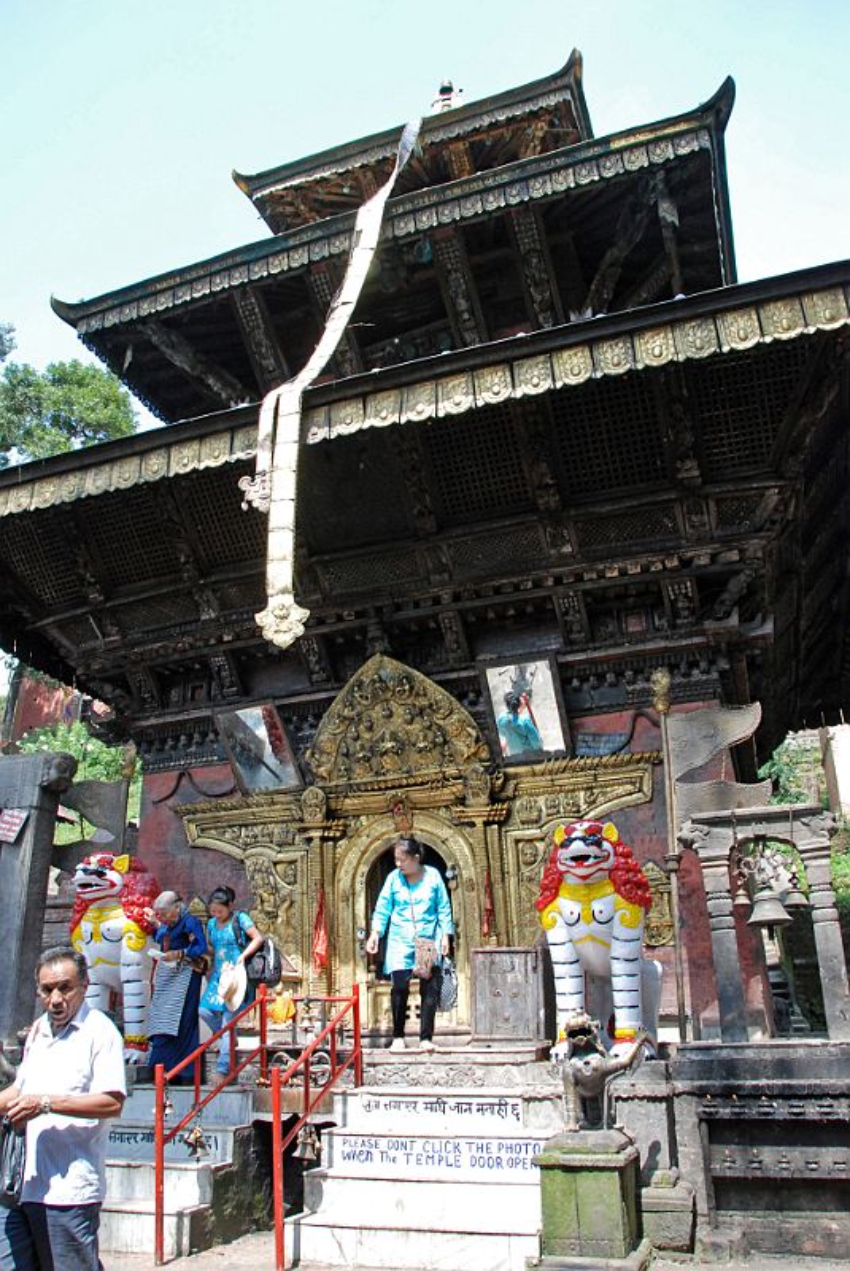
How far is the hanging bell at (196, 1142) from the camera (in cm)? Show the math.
Edges: (190, 1126), (204, 1157)
Physical span ≈ 23.5 cm
Apparent span = √((204 − 190)² + (1157 − 1126)²) = 34 px
Focal length ≈ 1030 px
Distance from the camera = focal length × physical span / apparent span = 1030 × 23.5 / 34 = 711.9 cm
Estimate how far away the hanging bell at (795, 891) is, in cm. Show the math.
Edges: (790, 874), (807, 909)
Physical span ≈ 28.1 cm
Apparent span = √((807 − 790)² + (909 − 874)²) = 39 px
Distance from the camera = focal length × physical span / apparent span = 1030 × 28.1 / 39 = 742.1 cm
